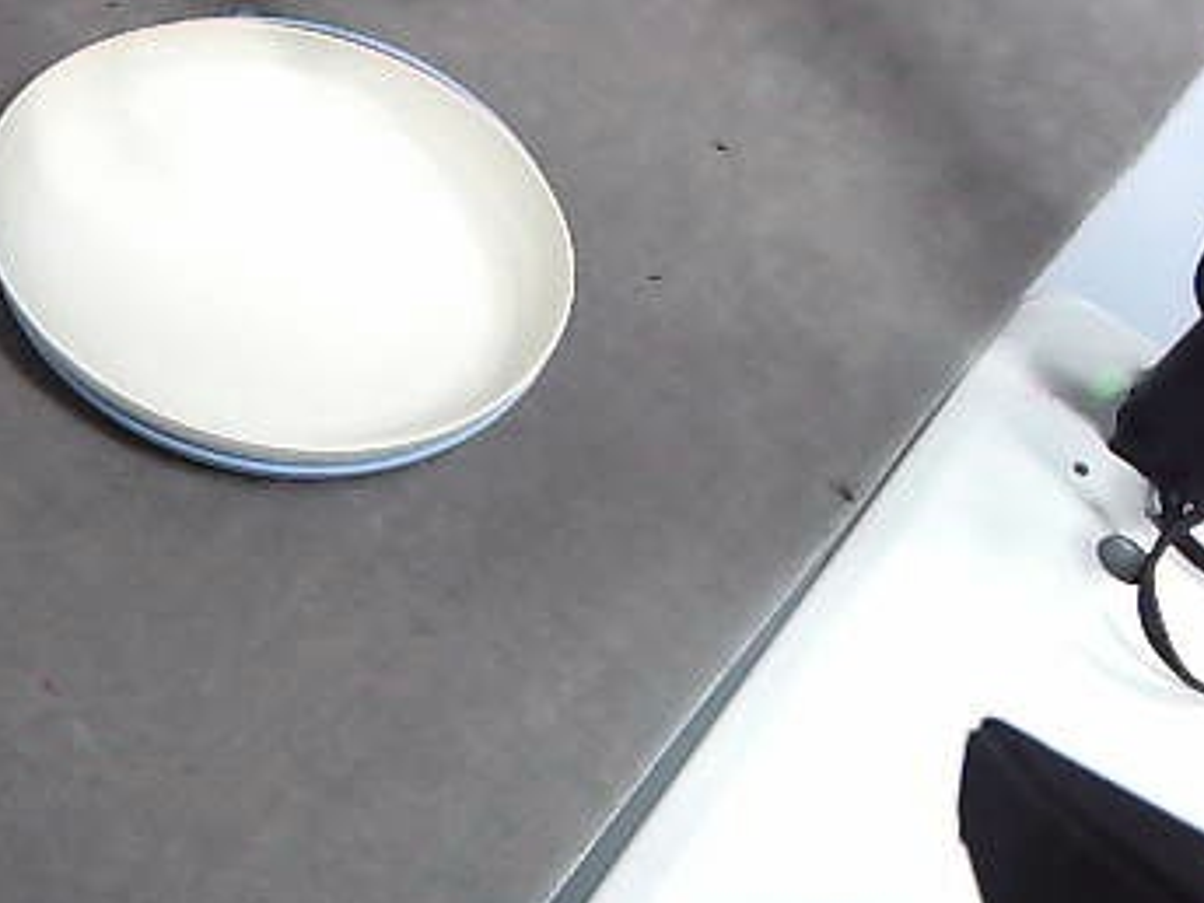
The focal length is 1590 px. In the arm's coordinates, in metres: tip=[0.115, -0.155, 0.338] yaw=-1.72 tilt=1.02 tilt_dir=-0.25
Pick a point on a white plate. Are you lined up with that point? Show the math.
White plate: at (274, 232)
Going straight down, the gripper lands: below the picture
Gap right in the picture ≈ 0.007 m
Gap up in the picture ≈ 0.334 m
Picture right, in the arm's axes = (cos(yaw), sin(yaw)) = (cos(-1.72), sin(-1.72)) = (-0.149, -0.989)
Picture up, in the arm's axes = (-sin(yaw), cos(yaw)) = (0.989, -0.149)
Move = gap right × picture right + gap up × picture up = 0.007 × (-0.149, -0.989) + 0.334 × (0.989, -0.149) = (0.329, -0.057) m
New position = tip + move = (0.115, -0.155) + (0.329, -0.057) = (0.444, -0.212) m
Length of the move = √(0.329² + (-0.057)²) = 0.334 m
Lined up (within 0.02 m)? 0.334 ≥ 0.02, so no
